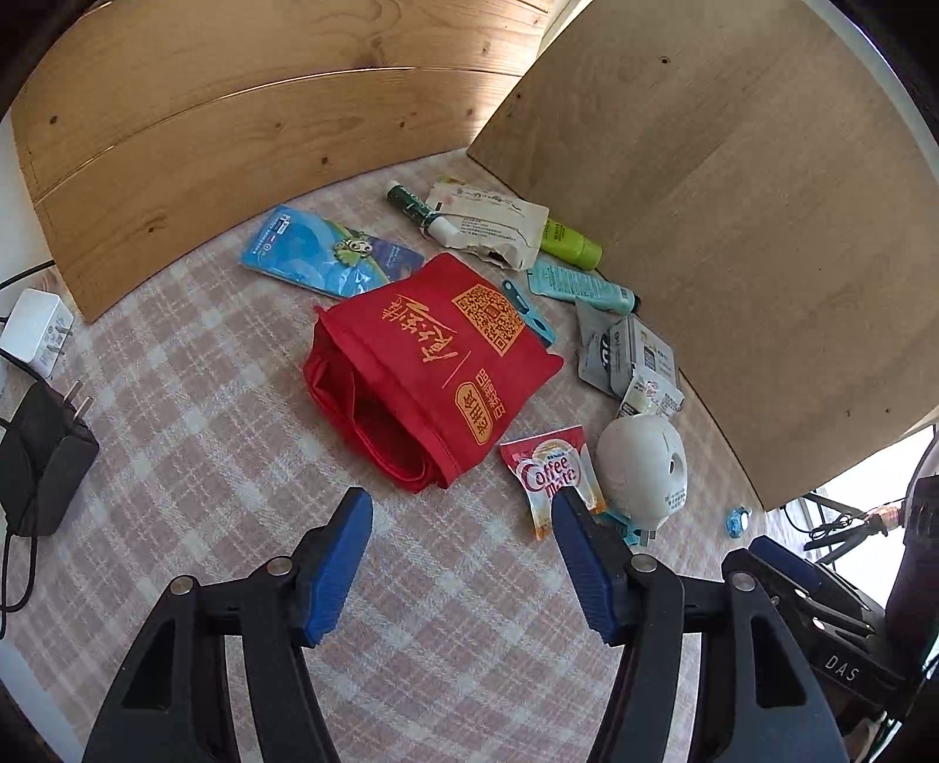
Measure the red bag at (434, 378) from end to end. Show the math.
Physical size ≈ 9.6 cm
Edge pixels: (357, 295), (494, 442)
Size in pixels = √((494 − 357)² + (442 − 295)²) = 201 px
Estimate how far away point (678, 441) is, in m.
0.189
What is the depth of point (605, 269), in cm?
30.1
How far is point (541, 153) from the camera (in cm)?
26.8
